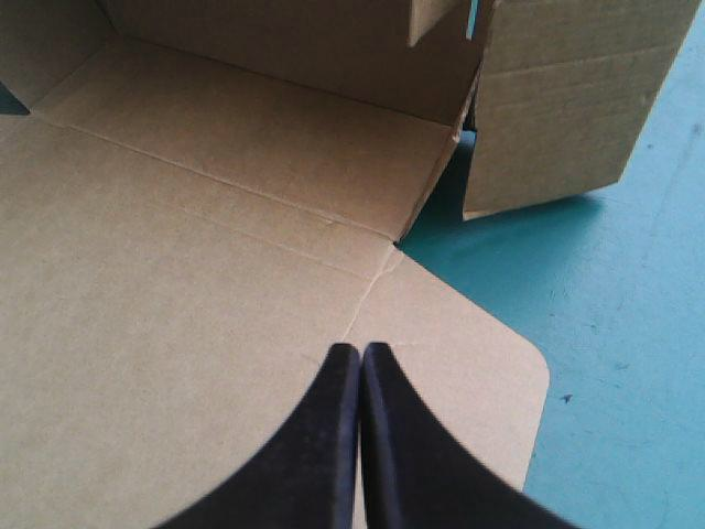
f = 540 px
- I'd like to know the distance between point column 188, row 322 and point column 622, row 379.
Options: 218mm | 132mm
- 218mm
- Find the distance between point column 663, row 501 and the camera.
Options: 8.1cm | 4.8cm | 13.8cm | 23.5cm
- 23.5cm
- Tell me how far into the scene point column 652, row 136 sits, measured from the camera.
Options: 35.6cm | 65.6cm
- 35.6cm
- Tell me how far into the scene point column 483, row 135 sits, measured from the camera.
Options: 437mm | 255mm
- 255mm
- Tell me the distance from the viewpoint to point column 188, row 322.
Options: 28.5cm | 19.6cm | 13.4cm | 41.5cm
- 28.5cm
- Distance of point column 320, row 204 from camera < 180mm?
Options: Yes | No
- No
